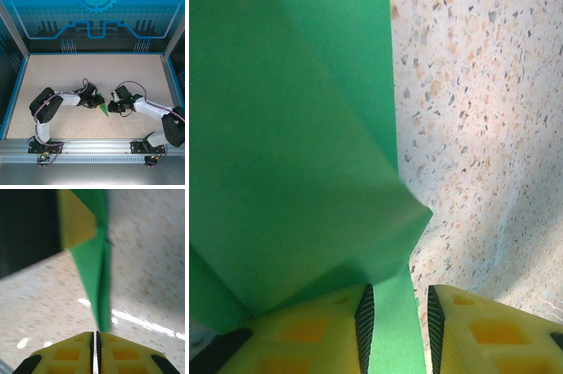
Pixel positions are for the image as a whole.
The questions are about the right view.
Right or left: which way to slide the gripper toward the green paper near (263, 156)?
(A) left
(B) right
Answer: A
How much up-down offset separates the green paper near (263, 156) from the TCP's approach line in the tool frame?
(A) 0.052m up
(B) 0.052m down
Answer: A
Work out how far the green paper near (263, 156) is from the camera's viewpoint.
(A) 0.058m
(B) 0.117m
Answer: A
